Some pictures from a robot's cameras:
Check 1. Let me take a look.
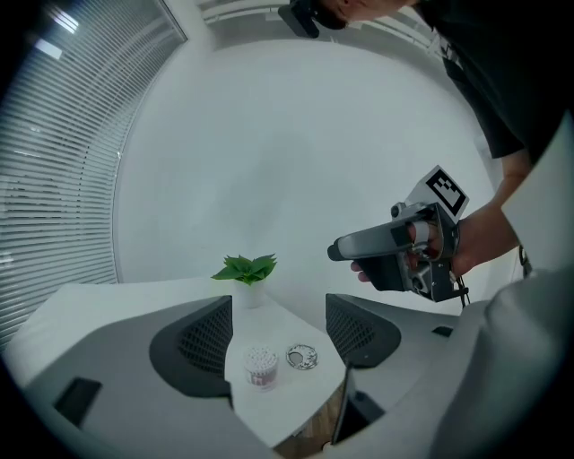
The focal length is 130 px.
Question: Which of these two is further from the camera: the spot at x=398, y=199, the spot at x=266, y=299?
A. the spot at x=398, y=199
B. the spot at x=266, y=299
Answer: A

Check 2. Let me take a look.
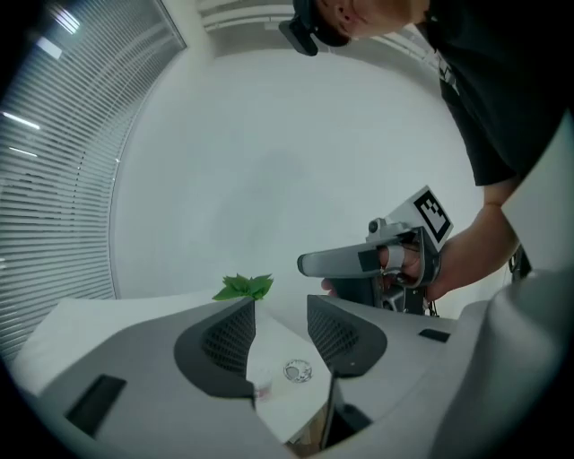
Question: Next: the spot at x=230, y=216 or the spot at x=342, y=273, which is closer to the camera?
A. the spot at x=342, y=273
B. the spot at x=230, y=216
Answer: A

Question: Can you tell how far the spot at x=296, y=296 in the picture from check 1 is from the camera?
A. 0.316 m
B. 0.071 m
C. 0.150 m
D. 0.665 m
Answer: D

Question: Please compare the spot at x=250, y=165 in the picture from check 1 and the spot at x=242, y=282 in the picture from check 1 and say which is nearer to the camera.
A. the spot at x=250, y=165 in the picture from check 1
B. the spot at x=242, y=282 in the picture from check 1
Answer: B

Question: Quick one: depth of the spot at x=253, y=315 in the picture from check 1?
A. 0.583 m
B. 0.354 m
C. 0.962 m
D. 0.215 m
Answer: B

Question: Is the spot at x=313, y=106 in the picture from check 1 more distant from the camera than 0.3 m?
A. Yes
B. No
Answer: A

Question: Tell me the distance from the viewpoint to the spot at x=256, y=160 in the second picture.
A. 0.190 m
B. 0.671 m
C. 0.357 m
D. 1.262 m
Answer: B

